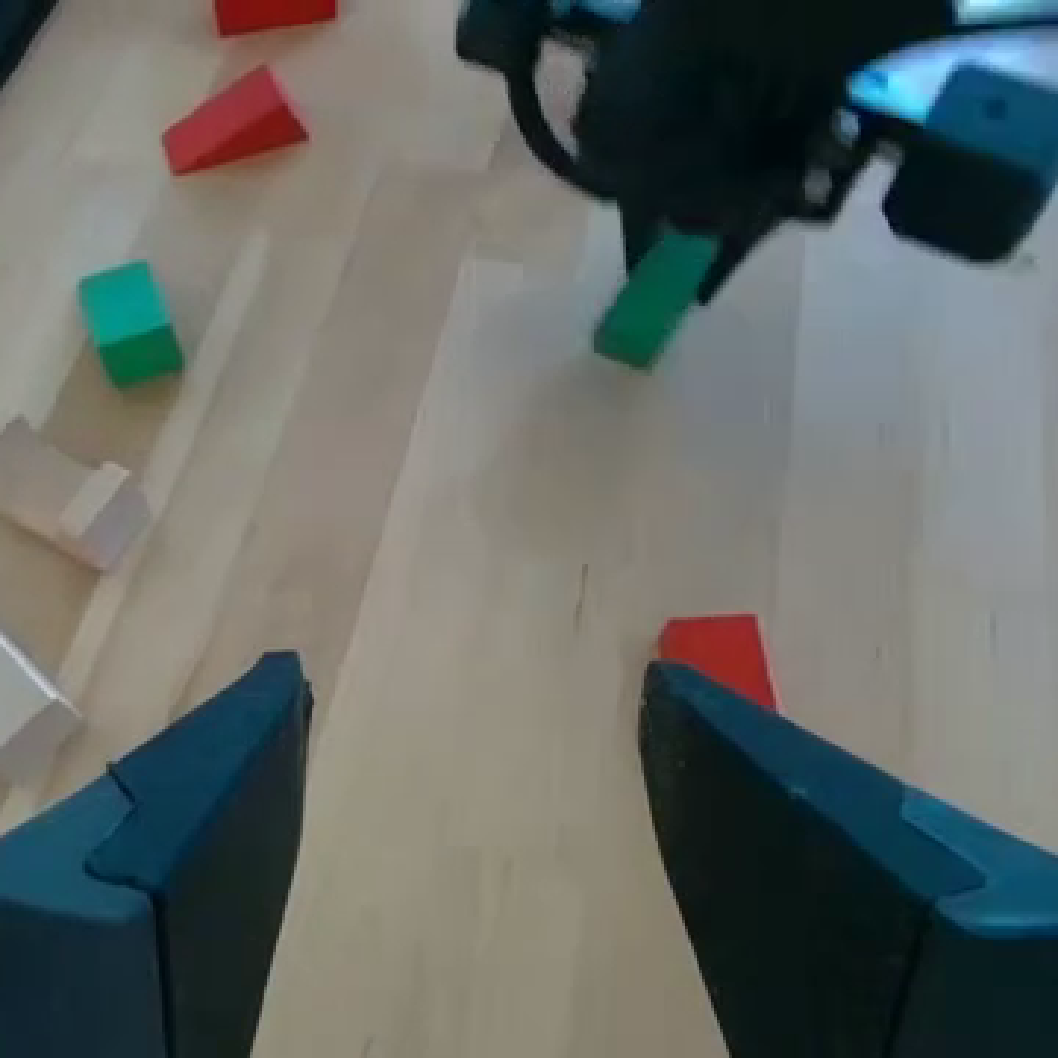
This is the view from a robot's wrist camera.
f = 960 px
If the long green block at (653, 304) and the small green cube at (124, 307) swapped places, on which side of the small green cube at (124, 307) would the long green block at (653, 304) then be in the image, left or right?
left

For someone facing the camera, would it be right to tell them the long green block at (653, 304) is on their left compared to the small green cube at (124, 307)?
yes

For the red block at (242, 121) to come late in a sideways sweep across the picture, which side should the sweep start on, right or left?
right

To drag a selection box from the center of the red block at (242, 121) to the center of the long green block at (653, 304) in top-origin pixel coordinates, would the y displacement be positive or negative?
positive

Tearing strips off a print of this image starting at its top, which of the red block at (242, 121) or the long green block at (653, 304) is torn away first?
the red block

